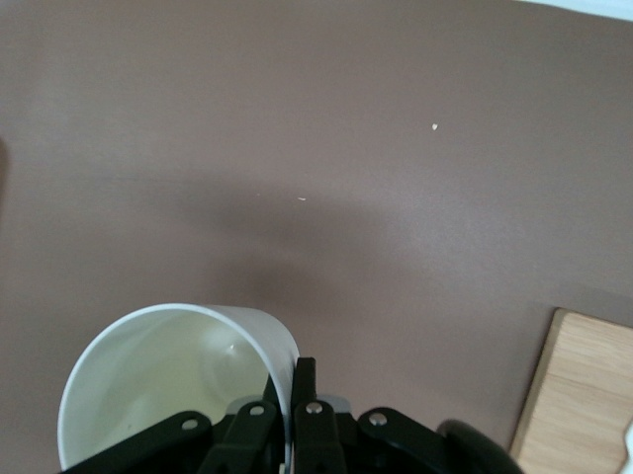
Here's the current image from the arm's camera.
[INFO] viewer distance to the spot at 460,329: 321 mm
[INFO] depth of the spot at 324,266: 333 mm
[INFO] depth reading for the spot at 546,154: 308 mm
[INFO] the spot at 402,154 z distance from camera: 322 mm
[INFO] range the spot at 460,329 to the spot at 546,154: 160 mm
[INFO] camera depth of the spot at 84,147: 357 mm
[INFO] Euclidean distance the spot at 324,266 to the spot at 72,306: 247 mm
